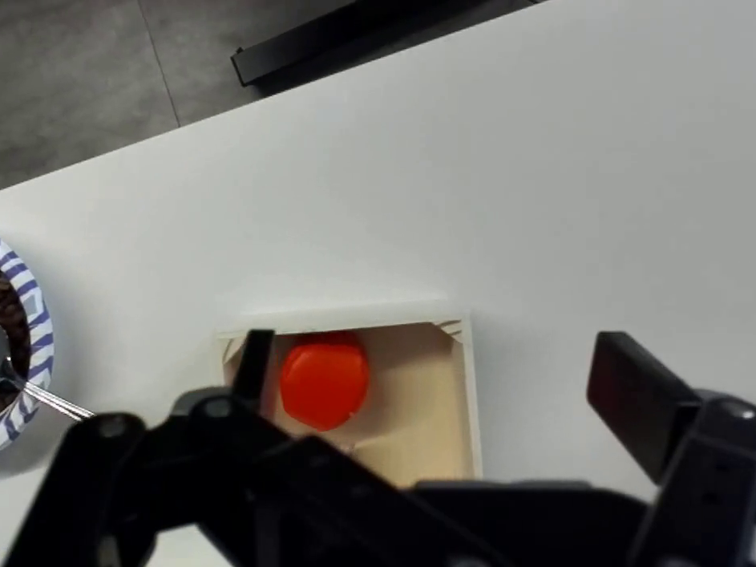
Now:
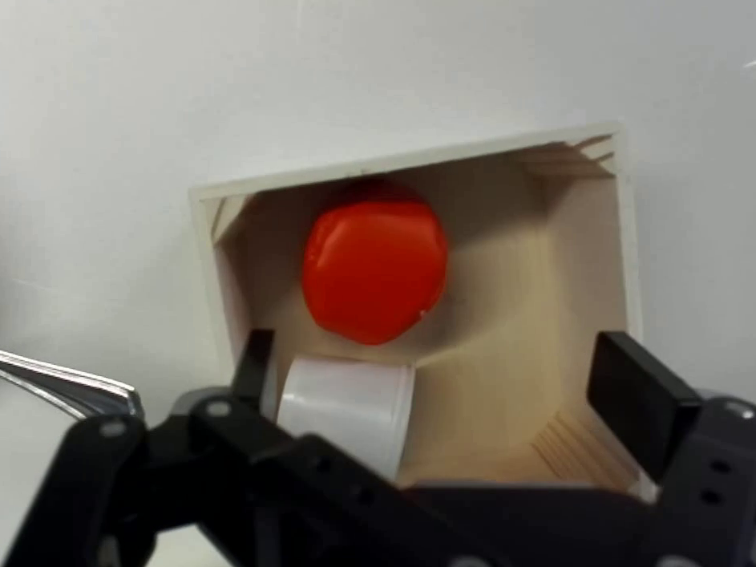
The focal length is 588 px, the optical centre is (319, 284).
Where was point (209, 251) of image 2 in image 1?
[221, 367]
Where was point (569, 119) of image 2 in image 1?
[467, 289]
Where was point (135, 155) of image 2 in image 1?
[186, 292]
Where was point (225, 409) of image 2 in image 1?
on the gripper
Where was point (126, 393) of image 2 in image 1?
hidden
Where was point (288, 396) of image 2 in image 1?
hidden
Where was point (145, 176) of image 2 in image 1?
[191, 306]
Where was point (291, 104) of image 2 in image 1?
[287, 267]
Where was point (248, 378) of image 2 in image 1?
on the gripper
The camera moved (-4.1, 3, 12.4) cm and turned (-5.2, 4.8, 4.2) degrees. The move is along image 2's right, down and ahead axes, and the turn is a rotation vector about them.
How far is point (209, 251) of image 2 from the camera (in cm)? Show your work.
Match in image 1: (221, 367)
Lens distortion: small
Corrected for the turn = (221, 367) rotated by (5.2, -4.8, -4.2) degrees = (175, 323)
Disparity in y = 323 - 251 = 72 px
Pixels from centre = 323 - 284 = 39 px
Depth = (focal length × move down - pixels from centre × move ahead) / disparity = (588 × 3 - 39 × 12.4) / 72 = (1764 - 483.6) / 72 = 1280.4 / 72 = 17.8 cm
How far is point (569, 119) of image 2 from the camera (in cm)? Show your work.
Match in image 1: (467, 289)
Lens distortion: small
Corrected for the turn = (467, 289) rotated by (5.2, -4.8, -4.2) degrees = (414, 227)
Disparity in x = 414 - 569 = -155 px
Pixels from centre = 414 - 319 = 95 px
Depth = (focal length × move right - pixels from centre × move ahead) / disparity = (588 × (-4.1) - 95 × 12.4) / (-155) = (-2410.8 - 1178) / (-155) = -3588.8 / (-155) = 23.2 cm
